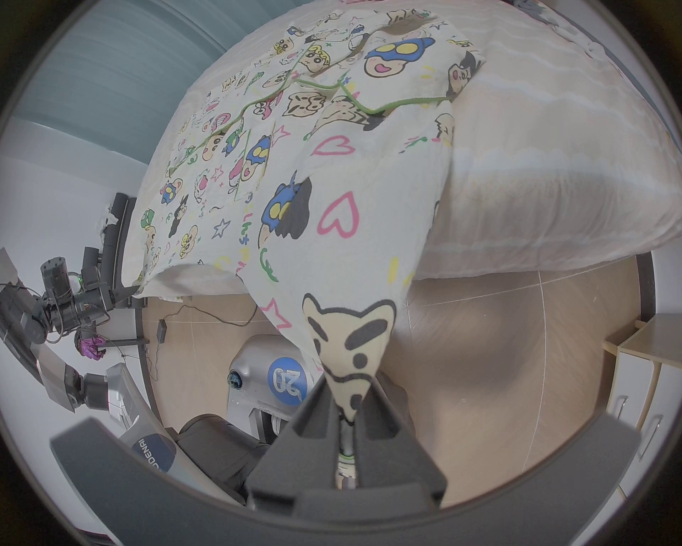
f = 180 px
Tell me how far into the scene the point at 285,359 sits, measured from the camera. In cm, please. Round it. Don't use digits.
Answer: thirty-five centimetres
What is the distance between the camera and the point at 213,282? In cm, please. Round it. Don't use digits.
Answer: twenty-eight centimetres
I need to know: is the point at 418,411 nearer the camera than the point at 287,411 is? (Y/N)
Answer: N
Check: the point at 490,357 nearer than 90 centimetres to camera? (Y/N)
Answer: Y
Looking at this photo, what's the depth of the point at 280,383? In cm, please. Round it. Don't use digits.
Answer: thirty-three centimetres
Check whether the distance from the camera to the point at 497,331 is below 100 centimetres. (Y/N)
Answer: Y
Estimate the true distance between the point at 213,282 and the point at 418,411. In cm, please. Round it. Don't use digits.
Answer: sixty-three centimetres
